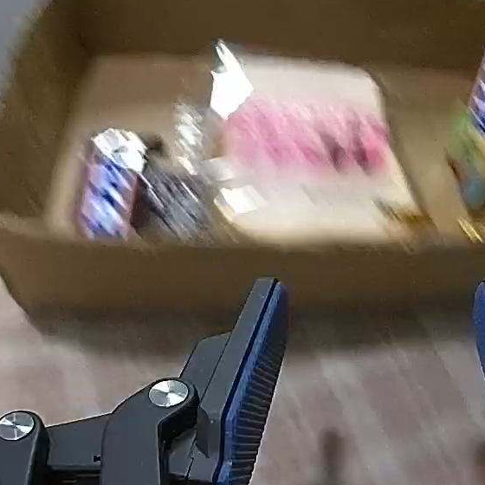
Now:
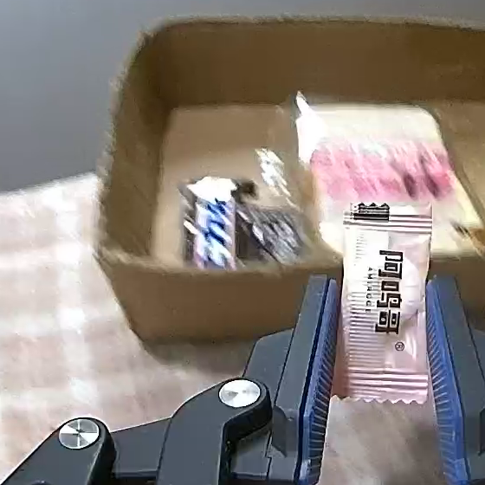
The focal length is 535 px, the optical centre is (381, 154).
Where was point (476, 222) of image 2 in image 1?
[410, 204]
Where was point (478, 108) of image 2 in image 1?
[429, 77]
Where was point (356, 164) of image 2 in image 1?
[278, 129]
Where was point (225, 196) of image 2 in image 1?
[131, 155]
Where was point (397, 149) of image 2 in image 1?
[328, 116]
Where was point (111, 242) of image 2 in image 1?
out of view
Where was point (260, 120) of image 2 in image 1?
[187, 75]
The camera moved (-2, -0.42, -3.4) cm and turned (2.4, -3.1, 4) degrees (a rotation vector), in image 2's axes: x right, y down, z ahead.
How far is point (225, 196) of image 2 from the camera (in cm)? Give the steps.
Same point in image 1: (131, 155)
Lens distortion: too large to triangulate
Depth ≈ 24.4 cm
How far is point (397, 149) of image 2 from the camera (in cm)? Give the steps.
Same point in image 1: (328, 116)
Lens distortion: small
Without the rotation = (328, 116) rotated by (-2.4, 3.1, -4) degrees = (355, 141)
Shift in x = 355 − 397 = -42 px
Pixels from centre = 355 − 381 = -26 px
Depth = (focal length × move right − pixels from centre × move ahead) / shift = (535 × (-2) − (-26) × (-3.4)) / (-42) = (-1070 − 88.4) / (-42) = -1158.4 / (-42) = 27.6 cm
